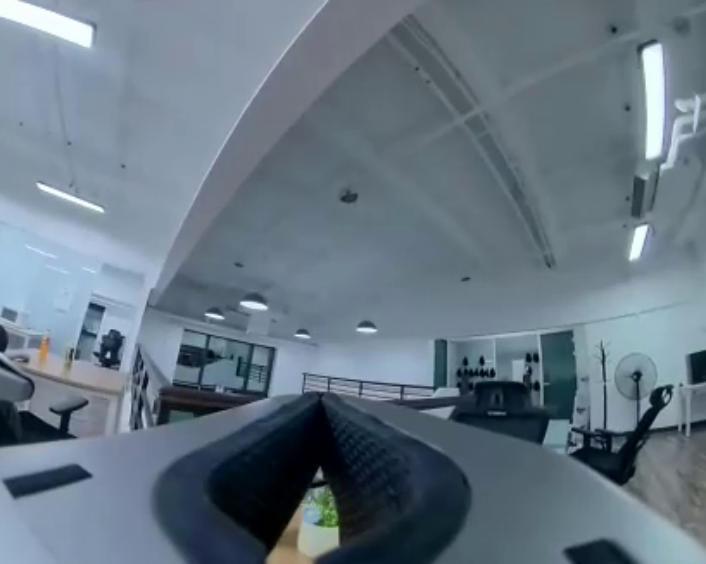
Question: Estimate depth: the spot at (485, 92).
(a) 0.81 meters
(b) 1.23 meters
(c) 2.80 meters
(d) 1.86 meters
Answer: d

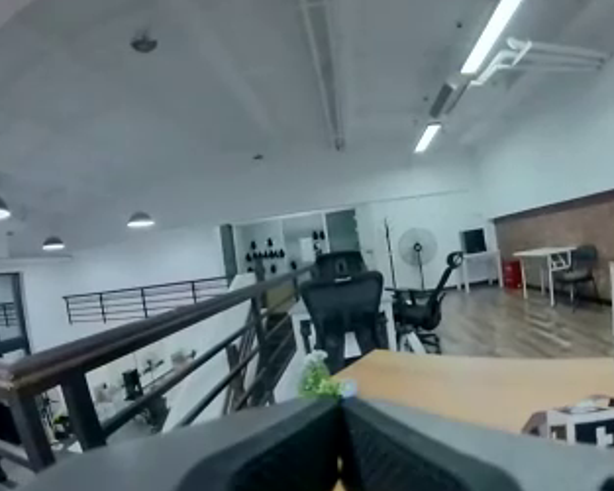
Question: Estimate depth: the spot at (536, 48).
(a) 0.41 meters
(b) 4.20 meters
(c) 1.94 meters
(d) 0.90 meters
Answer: c

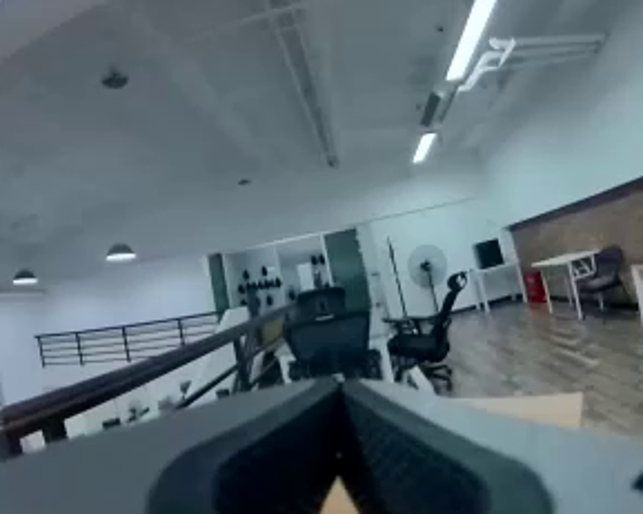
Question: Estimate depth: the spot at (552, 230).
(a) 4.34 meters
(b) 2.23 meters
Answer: a

